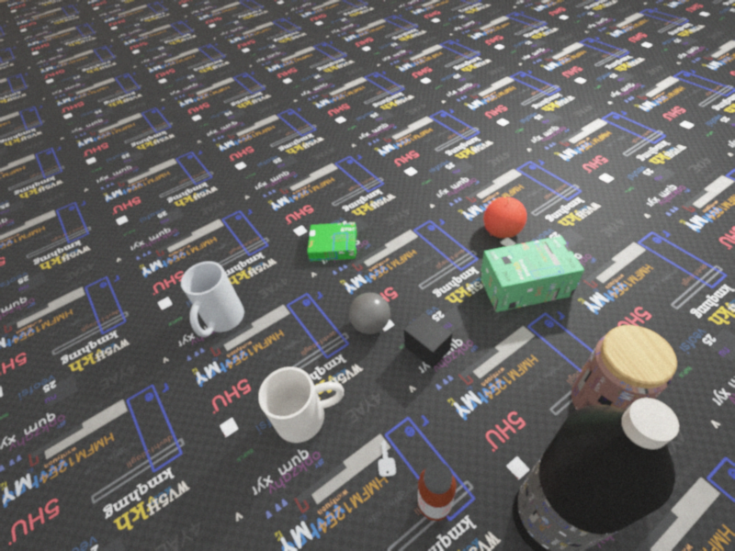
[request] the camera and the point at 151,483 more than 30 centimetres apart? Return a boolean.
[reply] true
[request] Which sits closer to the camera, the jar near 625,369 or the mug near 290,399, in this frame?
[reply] the jar
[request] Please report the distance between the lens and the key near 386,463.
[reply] 59.7 centimetres
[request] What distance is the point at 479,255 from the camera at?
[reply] 82.0 centimetres
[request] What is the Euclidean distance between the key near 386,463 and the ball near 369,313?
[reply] 21.4 centimetres
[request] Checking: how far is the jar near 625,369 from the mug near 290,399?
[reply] 44.6 centimetres
